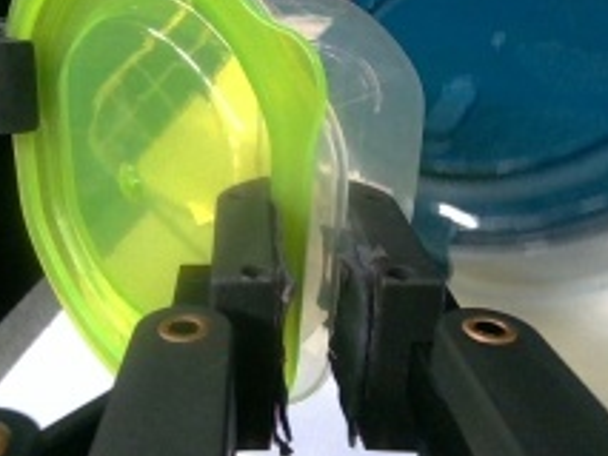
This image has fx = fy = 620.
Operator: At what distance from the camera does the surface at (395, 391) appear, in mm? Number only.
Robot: 79
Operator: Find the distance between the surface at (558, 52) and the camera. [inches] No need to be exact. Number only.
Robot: 8
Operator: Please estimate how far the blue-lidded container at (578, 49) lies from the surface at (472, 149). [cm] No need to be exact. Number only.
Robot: 5
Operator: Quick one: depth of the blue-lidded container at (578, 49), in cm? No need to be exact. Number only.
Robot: 20
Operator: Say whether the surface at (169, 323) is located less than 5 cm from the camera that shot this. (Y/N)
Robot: N
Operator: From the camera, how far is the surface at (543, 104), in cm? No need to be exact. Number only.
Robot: 20
